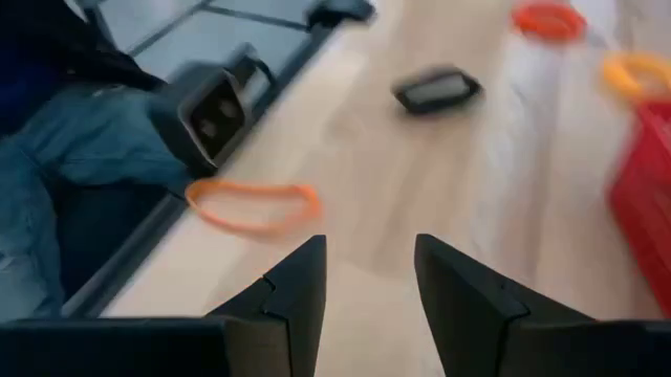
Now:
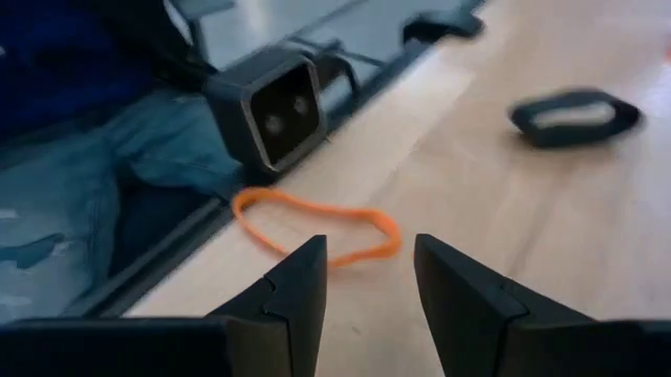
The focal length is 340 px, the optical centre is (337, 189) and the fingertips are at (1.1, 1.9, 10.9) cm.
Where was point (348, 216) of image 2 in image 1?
[281, 192]
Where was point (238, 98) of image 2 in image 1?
[177, 115]
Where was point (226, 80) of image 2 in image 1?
[164, 99]
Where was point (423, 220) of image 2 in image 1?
[335, 186]
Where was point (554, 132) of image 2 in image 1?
[426, 104]
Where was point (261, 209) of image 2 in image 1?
[210, 197]
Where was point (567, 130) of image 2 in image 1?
[435, 101]
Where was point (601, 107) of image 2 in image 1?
[457, 80]
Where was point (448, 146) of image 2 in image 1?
[350, 122]
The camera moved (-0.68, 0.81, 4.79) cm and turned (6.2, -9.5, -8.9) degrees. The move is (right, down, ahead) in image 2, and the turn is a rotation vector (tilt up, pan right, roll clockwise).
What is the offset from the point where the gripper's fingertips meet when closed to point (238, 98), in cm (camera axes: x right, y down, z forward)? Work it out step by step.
Same point in image 1: (177, 115)
Lens distortion: small
Corrected for the turn = (177, 115) rotated by (-6.2, 9.5, 8.9) degrees = (253, 138)
Disparity in y = 138 - 98 = 40 px
Pixels from centre = 138 - 189 = -51 px
Depth = (focal length × move down - pixels from centre × move ahead) / disparity = (340 × 0.81 - (-51) × 4.79) / 40 = (275.4 - (-244.29)) / 40 = 519.69 / 40 = 13.0 cm
Right of the camera = (x - centre x) × depth / focal length = (238 - 337) × 13.0 / 340 = -3.8 cm
Down from the camera = (y - centre y) × depth / focal length = (98 - 189) × 13.0 / 340 = -3.5 cm
Offset = (right, down, depth) - fingertips = (-3.8, -3.5, 13.0) - (1.1, 1.9, 10.9) = (-4.9, -5.4, 2.1) cm
Between the fingers? no
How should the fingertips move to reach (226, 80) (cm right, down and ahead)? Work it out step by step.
Same point in image 1: (164, 99)
Lens distortion: small
Corrected for the turn = (164, 99) rotated by (-6.2, 9.5, 8.9) degrees = (245, 123)
Disparity in y = 123 - 80 = 43 px
Pixels from centre = 123 - 189 = -66 px
Depth = (focal length × move down - pixels from centre × move ahead) / disparity = (340 × 0.81 - (-66) × 4.79) / 43 = (275.4 - (-316.14)) / 43 = 591.54 / 43 = 13.8 cm
Right of the camera = (x - centre x) × depth / focal length = (226 - 337) × 13.8 / 340 = -4.5 cm
Down from the camera = (y - centre y) × depth / focal length = (80 - 189) × 13.8 / 340 = -4.4 cm
Offset = (right, down, depth) - fingertips = (-4.5, -4.4, 13.8) - (1.1, 1.9, 10.9) = (-5.6, -6.3, 2.9) cm
Between the fingers? no
